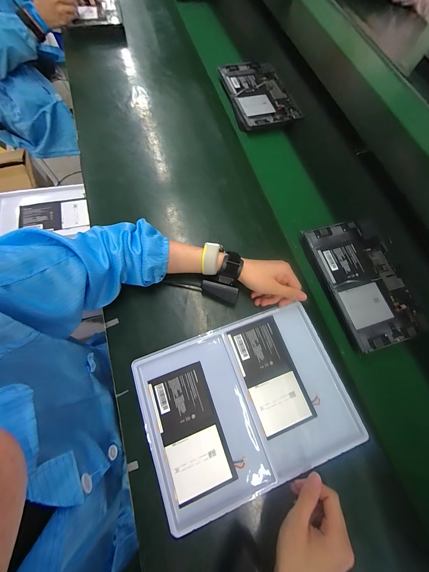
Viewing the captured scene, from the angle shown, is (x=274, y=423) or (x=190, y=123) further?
(x=190, y=123)

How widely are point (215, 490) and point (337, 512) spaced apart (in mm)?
160

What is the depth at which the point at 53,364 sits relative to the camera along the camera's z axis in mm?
250

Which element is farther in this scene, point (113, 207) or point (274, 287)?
point (113, 207)

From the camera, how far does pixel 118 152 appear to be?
513 mm

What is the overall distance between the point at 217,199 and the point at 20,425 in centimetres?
46.4

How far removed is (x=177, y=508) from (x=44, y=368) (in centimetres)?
26.6

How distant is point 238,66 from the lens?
619mm

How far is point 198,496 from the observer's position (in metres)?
0.30

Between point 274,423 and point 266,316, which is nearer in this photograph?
point 274,423

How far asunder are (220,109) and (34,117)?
0.70 meters

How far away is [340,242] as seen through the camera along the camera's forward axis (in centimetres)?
44.3

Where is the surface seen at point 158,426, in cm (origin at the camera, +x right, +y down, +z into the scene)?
(-8.7, 21.9, 33.2)

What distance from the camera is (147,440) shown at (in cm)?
32.7

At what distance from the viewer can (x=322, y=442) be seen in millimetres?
339

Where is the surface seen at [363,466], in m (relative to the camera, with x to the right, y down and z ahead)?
(0.246, 0.298, 0.351)

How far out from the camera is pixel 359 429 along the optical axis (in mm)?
335

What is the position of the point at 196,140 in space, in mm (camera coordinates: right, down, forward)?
(-46, -368, 536)

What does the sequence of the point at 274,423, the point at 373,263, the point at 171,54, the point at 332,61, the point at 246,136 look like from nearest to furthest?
the point at 274,423
the point at 373,263
the point at 246,136
the point at 171,54
the point at 332,61

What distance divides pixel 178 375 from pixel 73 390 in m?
0.15

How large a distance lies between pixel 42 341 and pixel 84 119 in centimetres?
60.5

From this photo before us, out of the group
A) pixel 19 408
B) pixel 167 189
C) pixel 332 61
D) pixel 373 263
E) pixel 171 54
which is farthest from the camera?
pixel 332 61

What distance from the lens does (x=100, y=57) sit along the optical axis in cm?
64.6
